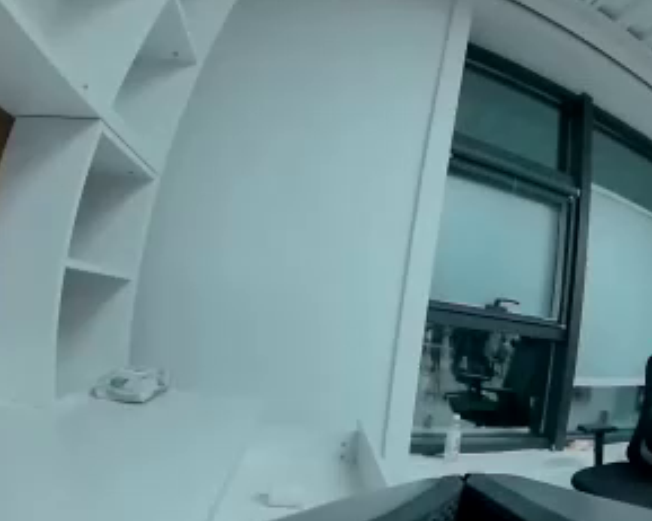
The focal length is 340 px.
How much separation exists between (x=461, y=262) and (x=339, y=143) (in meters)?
0.775

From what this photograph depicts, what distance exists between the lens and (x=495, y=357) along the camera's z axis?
151.9cm

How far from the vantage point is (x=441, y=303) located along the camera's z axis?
4.662ft

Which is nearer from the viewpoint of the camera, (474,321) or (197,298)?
(197,298)

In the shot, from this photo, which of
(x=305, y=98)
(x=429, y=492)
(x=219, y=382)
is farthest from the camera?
(x=305, y=98)

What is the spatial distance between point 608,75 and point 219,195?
7.001 ft

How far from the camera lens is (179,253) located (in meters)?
1.122

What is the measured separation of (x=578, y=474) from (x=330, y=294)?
3.886 ft

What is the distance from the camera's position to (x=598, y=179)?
1.640 meters

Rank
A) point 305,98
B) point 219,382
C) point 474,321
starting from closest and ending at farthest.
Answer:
1. point 219,382
2. point 305,98
3. point 474,321

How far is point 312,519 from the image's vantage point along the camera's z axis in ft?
0.240

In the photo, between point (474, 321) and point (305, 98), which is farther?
point (474, 321)

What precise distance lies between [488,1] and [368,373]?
72.96 inches

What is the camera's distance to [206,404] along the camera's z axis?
73.4 centimetres

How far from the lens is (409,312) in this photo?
1.151 metres

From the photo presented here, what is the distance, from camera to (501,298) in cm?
149.8

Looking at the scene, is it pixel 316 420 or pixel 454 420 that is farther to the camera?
pixel 454 420

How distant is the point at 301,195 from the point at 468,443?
1290 millimetres

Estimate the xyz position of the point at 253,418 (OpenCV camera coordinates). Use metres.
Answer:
(-0.159, 0.309, 0.671)

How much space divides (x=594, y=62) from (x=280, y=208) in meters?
1.887

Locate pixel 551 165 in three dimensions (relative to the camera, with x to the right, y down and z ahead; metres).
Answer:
(1.276, -0.618, 1.707)

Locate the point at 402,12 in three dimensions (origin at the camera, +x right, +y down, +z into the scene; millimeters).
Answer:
(252, -1094, 1349)

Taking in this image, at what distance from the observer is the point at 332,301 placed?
3.727ft
